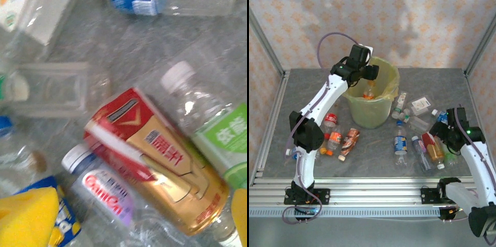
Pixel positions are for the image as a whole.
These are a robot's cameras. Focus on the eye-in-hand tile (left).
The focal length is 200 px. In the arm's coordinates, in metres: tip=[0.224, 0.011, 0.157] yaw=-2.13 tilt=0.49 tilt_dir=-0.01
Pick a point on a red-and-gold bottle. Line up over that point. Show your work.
Red-and-gold bottle: at (158, 159)
Spot straight below the gripper: (170, 160)
Offset right in the image ~ -0.010 m
Offset up in the image ~ 0.001 m
Image right, in the arm's axes = (cos(yaw), sin(yaw)) = (cos(-2.13), sin(-2.13)) = (-0.531, -0.848)
Image up, in the arm's axes = (-sin(yaw), cos(yaw)) = (0.848, -0.531)
Move = offset right * image right + offset up * image up = -0.010 * (-0.531, -0.848) + 0.001 * (0.848, -0.531) = (0.006, 0.008) m
New position = tip + move = (0.224, 0.011) + (0.006, 0.008) = (0.230, 0.019) m
Length of the move = sqrt(0.006**2 + 0.008**2) = 0.010 m
Lined up already (within 0.02 m)? 0.010 < 0.02, so yes
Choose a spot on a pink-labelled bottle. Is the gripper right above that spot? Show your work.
Pink-labelled bottle: at (104, 193)
Spot straight below the gripper: (170, 160)
Offset right in the image ~ -0.066 m
Offset up in the image ~ -0.039 m
Image right, in the arm's axes = (cos(yaw), sin(yaw)) = (cos(-2.13), sin(-2.13)) = (-0.531, -0.848)
Image up, in the arm's axes = (-sin(yaw), cos(yaw)) = (0.848, -0.531)
Move = offset right * image right + offset up * image up = -0.066 * (-0.531, -0.848) + (-0.039) * (0.848, -0.531) = (0.002, 0.077) m
New position = tip + move = (0.224, 0.011) + (0.002, 0.077) = (0.226, 0.088) m
Length of the move = sqrt(0.002**2 + 0.077**2) = 0.077 m
Lined up (within 0.02 m)? 0.077 >= 0.02, so no
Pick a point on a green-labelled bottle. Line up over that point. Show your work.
Green-labelled bottle: at (235, 144)
Spot straight below the gripper: (170, 160)
Offset right in the image ~ 0.053 m
Offset up in the image ~ 0.014 m
Image right, in the arm's axes = (cos(yaw), sin(yaw)) = (cos(-2.13), sin(-2.13)) = (-0.531, -0.848)
Image up, in the arm's axes = (-sin(yaw), cos(yaw)) = (0.848, -0.531)
Move = offset right * image right + offset up * image up = 0.053 * (-0.531, -0.848) + 0.014 * (0.848, -0.531) = (-0.016, -0.052) m
New position = tip + move = (0.224, 0.011) + (-0.016, -0.052) = (0.208, -0.041) m
Length of the move = sqrt((-0.016)**2 + (-0.052)**2) = 0.054 m
Lined up already (within 0.02 m)? 0.054 >= 0.02, so no
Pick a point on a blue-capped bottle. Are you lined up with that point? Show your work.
Blue-capped bottle: at (3, 154)
Spot straight below the gripper: (170, 160)
Offset right in the image ~ -0.205 m
Offset up in the image ~ -0.010 m (as if seen from straight overhead; perspective puts the point's pixel above the landing spot)
Image right, in the arm's axes = (cos(yaw), sin(yaw)) = (cos(-2.13), sin(-2.13)) = (-0.531, -0.848)
Image up, in the arm's axes = (-sin(yaw), cos(yaw)) = (0.848, -0.531)
Move = offset right * image right + offset up * image up = -0.205 * (-0.531, -0.848) + (-0.010) * (0.848, -0.531) = (0.100, 0.179) m
New position = tip + move = (0.224, 0.011) + (0.100, 0.179) = (0.324, 0.190) m
Length of the move = sqrt(0.100**2 + 0.179**2) = 0.205 m
Lined up (within 0.02 m)? 0.205 >= 0.02, so no
